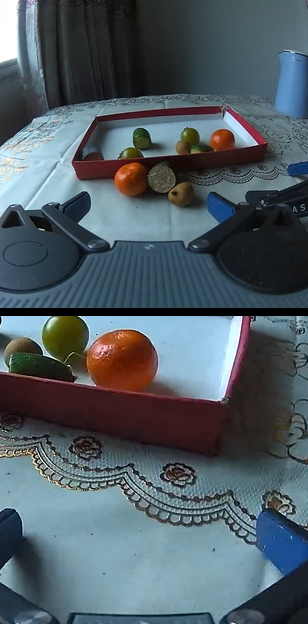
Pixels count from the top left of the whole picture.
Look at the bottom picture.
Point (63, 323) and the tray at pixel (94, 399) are 9.3 centimeters apart.
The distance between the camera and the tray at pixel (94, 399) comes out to 18.1 centimeters.
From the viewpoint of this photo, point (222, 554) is 15.4 centimeters away.
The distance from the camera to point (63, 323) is 23.6 centimeters.
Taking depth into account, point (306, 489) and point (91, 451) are 11.8 centimeters apart.
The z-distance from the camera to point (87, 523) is 16.2 centimeters.
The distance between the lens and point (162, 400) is 17.3 centimeters.
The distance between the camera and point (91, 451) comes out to 19.4 centimeters.
